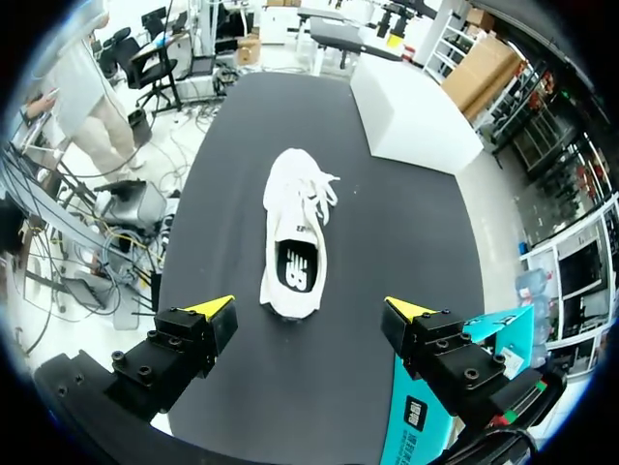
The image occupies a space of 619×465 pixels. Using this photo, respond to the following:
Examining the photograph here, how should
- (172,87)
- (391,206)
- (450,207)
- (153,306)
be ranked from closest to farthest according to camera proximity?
(391,206)
(450,207)
(153,306)
(172,87)

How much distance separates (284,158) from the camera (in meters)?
0.349

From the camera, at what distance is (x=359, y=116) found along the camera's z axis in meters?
0.519

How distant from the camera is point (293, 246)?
31.1 cm

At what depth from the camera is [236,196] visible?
14.26 inches

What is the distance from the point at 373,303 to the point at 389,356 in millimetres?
104

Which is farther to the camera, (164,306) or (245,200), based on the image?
(245,200)

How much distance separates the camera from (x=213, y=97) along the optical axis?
1427 millimetres

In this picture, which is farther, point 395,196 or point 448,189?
point 448,189

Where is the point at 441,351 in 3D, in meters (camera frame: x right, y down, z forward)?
(0.048, 0.045, 0.054)

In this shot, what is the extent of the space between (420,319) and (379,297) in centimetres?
28.0

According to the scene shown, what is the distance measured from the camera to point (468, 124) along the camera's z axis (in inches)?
15.96

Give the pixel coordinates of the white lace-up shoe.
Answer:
[292,198]

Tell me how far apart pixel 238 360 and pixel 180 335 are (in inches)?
10.11

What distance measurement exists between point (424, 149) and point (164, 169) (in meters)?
1.573

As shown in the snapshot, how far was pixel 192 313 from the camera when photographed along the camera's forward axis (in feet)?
0.252

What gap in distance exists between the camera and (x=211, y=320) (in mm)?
83

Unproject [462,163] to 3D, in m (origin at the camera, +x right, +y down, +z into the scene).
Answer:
(0.428, -0.184, 0.440)

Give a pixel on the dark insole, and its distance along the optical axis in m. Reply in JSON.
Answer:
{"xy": [292, 268], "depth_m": 0.299}
